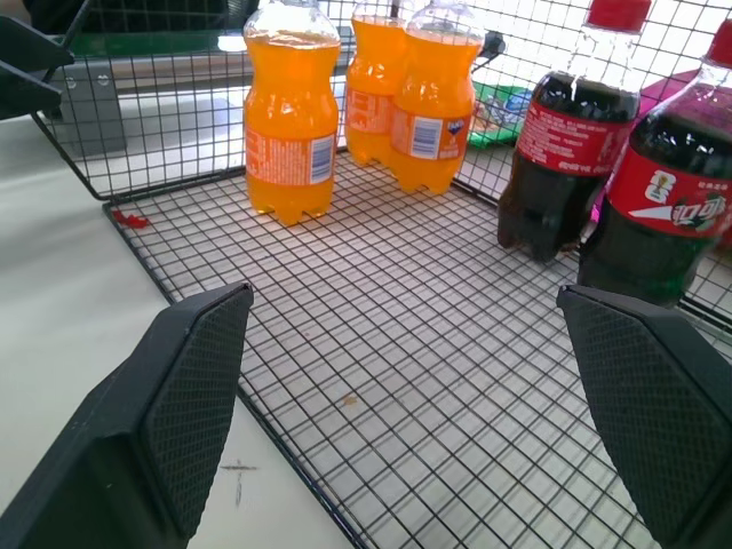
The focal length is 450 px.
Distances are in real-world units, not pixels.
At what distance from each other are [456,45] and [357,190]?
0.427 feet

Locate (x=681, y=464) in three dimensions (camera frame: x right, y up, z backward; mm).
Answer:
(46, -28, -65)

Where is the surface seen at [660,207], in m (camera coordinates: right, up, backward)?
(0.151, 0.032, -0.227)

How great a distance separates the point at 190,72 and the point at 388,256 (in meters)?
0.264

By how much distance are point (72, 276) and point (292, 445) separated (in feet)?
0.563

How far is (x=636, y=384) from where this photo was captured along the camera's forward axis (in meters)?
0.074

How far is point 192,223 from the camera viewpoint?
31.7 centimetres

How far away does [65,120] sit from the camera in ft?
1.171

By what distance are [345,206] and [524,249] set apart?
13.6 centimetres

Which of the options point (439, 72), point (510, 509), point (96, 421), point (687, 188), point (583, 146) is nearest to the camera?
point (96, 421)

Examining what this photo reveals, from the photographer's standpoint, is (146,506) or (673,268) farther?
(673,268)

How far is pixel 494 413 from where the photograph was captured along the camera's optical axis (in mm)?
208

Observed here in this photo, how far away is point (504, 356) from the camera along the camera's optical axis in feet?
0.780

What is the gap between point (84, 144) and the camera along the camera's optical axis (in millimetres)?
368

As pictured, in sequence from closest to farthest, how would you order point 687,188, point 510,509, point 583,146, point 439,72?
point 510,509, point 687,188, point 583,146, point 439,72

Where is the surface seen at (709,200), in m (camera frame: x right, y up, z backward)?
(0.169, 0.034, -0.218)

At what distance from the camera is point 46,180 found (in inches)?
13.73

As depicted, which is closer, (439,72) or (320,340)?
(320,340)

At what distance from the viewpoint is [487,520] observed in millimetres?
168

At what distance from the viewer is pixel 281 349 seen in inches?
9.03

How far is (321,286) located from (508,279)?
0.120 m

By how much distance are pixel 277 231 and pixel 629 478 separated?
0.271 meters

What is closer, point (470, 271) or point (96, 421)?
point (96, 421)
